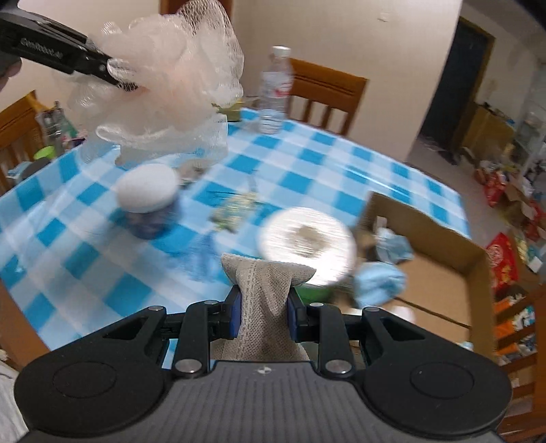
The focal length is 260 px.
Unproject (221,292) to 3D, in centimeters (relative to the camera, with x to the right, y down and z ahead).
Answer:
(-5.6, 7.3, 31.2)

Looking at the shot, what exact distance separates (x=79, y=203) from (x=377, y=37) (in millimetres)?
2043

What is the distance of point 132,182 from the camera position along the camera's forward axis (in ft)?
1.066

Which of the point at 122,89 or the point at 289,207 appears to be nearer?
the point at 122,89

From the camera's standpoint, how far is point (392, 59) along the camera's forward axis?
4.548ft

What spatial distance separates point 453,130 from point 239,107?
12.432 ft

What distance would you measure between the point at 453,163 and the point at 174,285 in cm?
344.1

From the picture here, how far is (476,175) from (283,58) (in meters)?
3.340

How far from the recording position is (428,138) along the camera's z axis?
275.6 centimetres

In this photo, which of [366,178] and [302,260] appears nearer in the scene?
[302,260]

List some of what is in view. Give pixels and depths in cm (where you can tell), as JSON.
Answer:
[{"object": "toilet paper roll", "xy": [307, 242], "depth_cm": 25.4}, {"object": "white-lidded jar", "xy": [147, 201], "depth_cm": 30.5}, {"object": "open cardboard box", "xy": [440, 273], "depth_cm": 35.3}, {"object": "water bottle", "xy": [275, 92]}, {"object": "tasselled sachet", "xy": [235, 208], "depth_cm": 40.6}, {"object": "beige lace-trimmed cloth pouch", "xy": [264, 296]}]

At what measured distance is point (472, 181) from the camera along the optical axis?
229.2 cm

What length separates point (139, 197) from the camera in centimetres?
30.8

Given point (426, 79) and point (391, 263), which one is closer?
point (391, 263)

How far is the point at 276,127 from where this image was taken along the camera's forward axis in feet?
1.903

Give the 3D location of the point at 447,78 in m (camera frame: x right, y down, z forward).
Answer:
(2.521, -2.166, 2.334)

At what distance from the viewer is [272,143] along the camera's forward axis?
0.561m

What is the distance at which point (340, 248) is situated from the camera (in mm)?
253
